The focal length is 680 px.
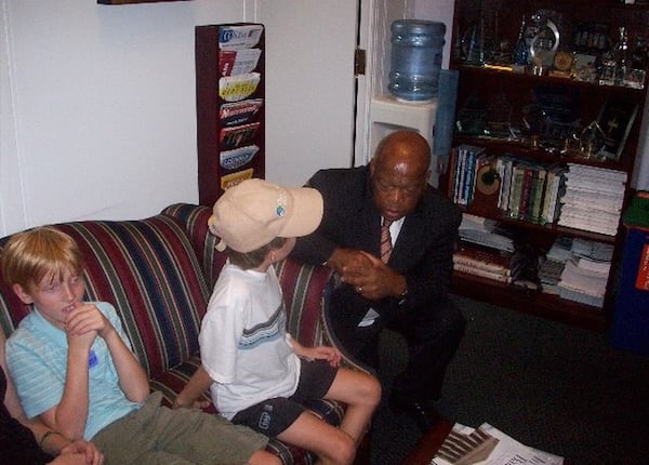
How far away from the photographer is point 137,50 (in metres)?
2.30

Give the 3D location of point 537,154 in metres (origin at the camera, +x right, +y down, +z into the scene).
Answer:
(1.04, -0.38, 3.32)

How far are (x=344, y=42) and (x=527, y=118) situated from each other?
1082 mm

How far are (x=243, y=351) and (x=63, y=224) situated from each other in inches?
27.1

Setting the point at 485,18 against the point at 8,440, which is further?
the point at 485,18

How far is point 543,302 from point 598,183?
659mm

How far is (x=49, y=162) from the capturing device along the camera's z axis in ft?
6.83

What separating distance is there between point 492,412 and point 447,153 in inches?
53.9

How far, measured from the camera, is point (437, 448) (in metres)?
1.75

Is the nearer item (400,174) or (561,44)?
(400,174)

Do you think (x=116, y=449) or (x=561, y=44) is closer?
(x=116, y=449)

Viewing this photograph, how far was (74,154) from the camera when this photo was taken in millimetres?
2160

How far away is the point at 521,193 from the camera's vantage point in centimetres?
346

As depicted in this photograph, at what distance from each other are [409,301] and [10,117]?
1395 millimetres

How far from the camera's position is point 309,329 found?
219 centimetres

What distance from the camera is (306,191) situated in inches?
78.1

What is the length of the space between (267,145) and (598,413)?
76.0 inches

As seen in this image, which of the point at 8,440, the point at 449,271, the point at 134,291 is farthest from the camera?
the point at 449,271

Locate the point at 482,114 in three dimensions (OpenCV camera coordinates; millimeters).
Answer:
(829, -620, 3555)

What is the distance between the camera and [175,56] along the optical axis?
247cm

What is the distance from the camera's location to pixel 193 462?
5.56 feet

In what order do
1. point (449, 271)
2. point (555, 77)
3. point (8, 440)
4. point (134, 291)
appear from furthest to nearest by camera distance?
1. point (555, 77)
2. point (449, 271)
3. point (134, 291)
4. point (8, 440)

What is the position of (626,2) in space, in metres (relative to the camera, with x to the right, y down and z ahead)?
(1.32, -1.00, 2.96)
